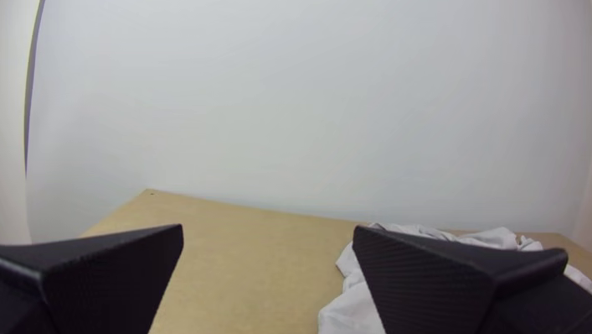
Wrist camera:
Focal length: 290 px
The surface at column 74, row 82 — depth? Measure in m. Around 0.493 metres.
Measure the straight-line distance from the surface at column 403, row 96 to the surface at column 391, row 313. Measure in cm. Around 55.3 centimetres.
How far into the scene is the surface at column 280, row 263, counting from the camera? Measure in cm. Around 38.5 centimetres.
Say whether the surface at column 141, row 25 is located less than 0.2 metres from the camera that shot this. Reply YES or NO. NO.
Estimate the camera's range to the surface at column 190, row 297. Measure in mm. Around 275 millimetres.
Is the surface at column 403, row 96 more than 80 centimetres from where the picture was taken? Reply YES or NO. NO.
